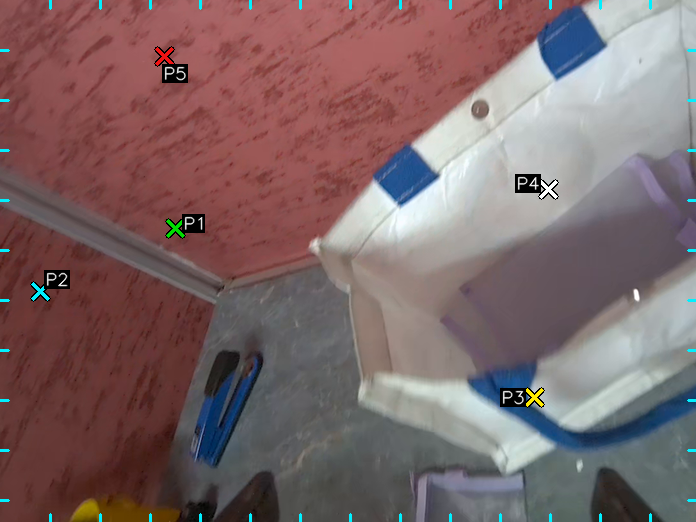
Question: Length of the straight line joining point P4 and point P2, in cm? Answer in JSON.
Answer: {"answer_cm": 75.5}

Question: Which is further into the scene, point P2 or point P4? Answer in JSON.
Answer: {"answer": "point P2"}

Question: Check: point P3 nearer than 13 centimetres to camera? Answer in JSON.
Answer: {"answer": false}

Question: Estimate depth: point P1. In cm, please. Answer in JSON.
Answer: {"answer_cm": 79.0}

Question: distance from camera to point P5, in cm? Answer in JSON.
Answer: {"answer_cm": 46.5}

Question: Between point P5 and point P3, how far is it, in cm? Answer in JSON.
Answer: {"answer_cm": 45.1}

